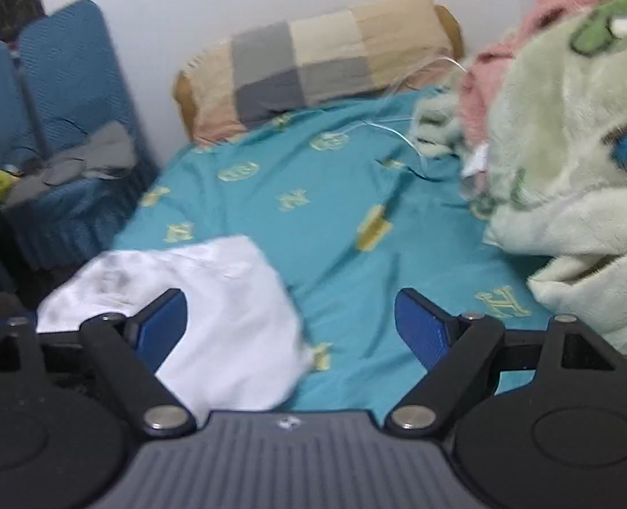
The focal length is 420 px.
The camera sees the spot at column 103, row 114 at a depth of 123 cm.
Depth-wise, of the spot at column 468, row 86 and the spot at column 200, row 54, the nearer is the spot at column 468, row 86.
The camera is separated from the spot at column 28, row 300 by 86 cm.
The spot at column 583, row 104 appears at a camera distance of 28 cm.
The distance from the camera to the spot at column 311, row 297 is 45 cm.
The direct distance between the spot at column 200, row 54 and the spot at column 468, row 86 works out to 83 cm.
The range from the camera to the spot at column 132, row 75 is 123 cm.
